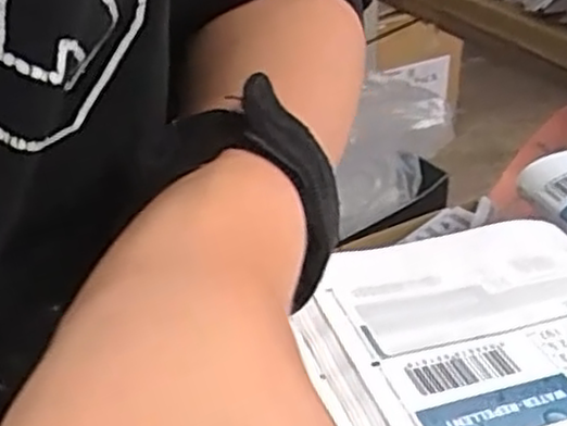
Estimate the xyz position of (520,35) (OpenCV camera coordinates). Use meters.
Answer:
(0.187, -0.140, 0.605)

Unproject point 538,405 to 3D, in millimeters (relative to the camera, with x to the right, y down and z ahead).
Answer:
(79, 60, 235)

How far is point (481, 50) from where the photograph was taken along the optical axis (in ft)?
2.13

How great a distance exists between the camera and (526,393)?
0.780ft

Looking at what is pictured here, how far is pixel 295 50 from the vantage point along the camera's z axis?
0.29 m

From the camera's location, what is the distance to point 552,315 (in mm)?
274

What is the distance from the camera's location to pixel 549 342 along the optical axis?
262 mm

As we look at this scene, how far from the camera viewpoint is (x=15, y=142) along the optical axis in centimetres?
16.2

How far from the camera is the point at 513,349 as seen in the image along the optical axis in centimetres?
25.8

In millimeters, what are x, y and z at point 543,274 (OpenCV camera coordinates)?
(102, 24, 297)

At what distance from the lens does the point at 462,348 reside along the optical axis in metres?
0.26

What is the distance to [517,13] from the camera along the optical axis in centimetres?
61.0
